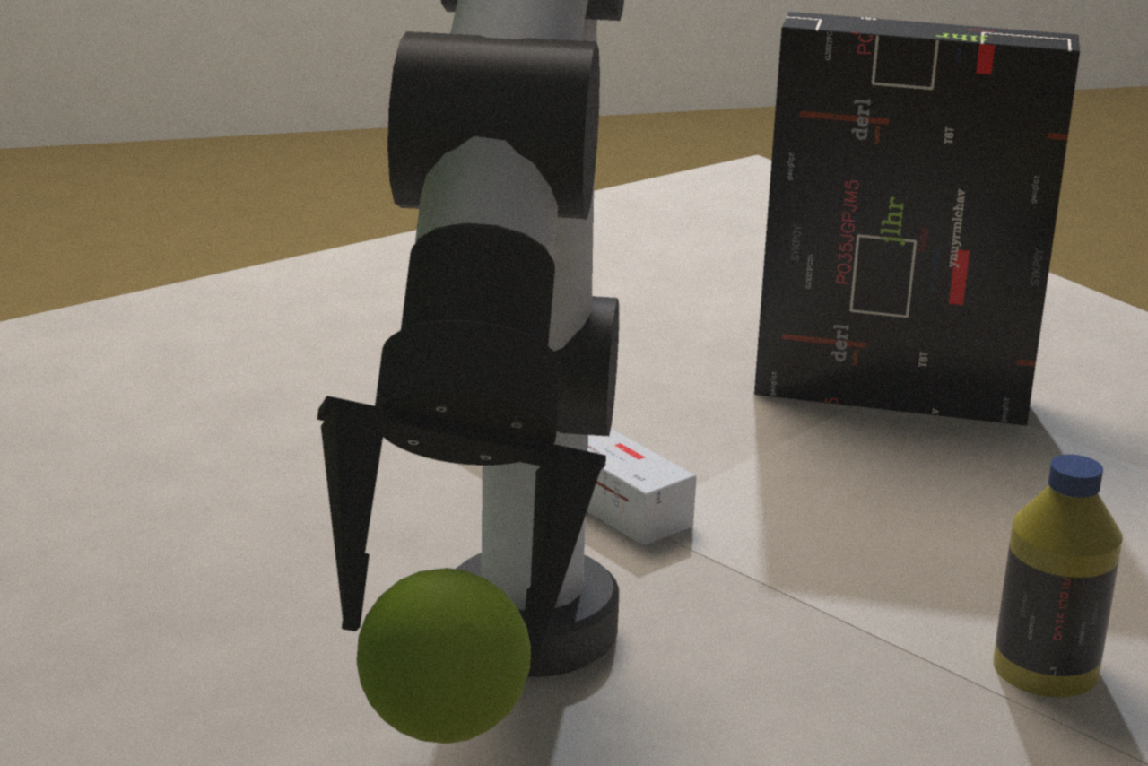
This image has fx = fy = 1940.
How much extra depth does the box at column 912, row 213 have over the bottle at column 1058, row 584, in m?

~0.3 m

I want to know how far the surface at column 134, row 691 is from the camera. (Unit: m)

~1.1 m

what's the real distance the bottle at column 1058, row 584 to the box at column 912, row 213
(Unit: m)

~0.4 m

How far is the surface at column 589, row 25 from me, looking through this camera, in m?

~1.0 m

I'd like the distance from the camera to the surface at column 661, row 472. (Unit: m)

~1.3 m

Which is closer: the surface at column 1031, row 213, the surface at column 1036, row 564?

The surface at column 1036, row 564

